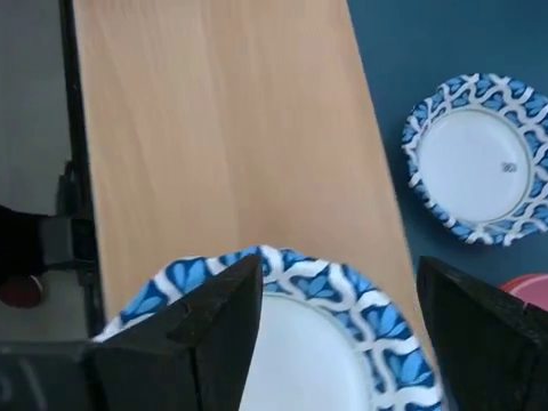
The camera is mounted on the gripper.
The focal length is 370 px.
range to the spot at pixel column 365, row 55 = 0.432 metres.
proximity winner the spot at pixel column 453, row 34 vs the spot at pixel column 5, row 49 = The spot at pixel column 453, row 34.
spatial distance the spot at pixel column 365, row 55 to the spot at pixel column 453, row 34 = 0.115 metres.
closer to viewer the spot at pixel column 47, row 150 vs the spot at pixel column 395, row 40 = The spot at pixel column 395, row 40.
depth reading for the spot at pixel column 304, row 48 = 0.269 metres.
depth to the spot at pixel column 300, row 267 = 0.187 metres.
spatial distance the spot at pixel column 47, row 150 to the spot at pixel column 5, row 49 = 0.413 metres.
